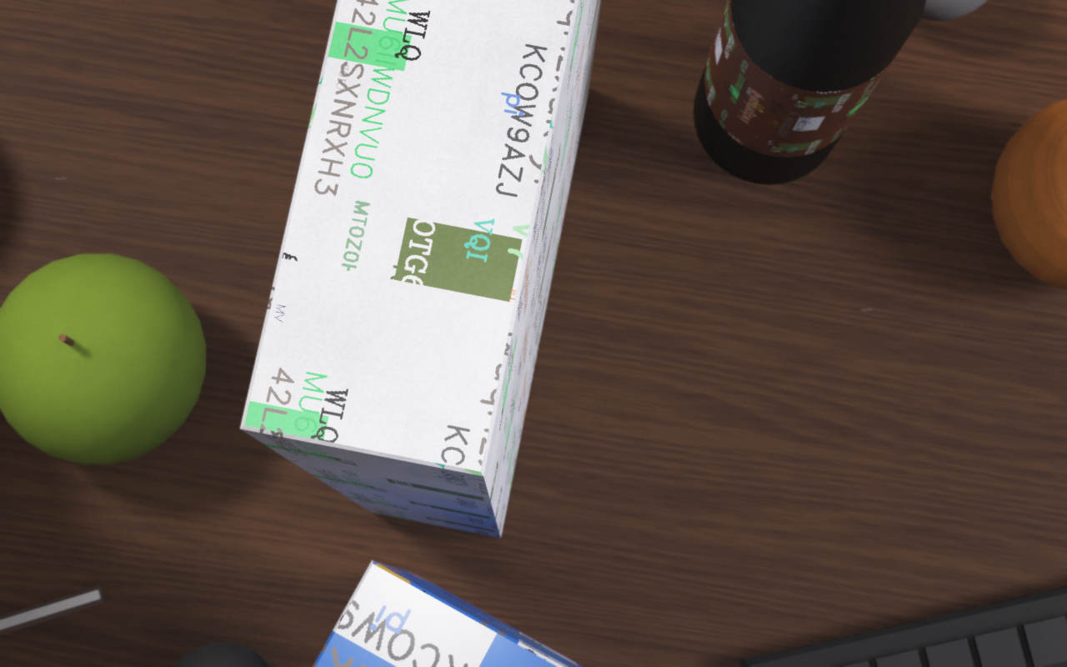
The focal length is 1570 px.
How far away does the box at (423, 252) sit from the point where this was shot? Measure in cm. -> 32.9 cm
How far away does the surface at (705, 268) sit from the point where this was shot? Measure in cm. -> 62.6 cm
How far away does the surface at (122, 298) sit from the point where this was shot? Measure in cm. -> 55.5 cm
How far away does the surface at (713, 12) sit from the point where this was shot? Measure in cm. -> 64.4 cm
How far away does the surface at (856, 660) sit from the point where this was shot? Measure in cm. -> 58.7 cm
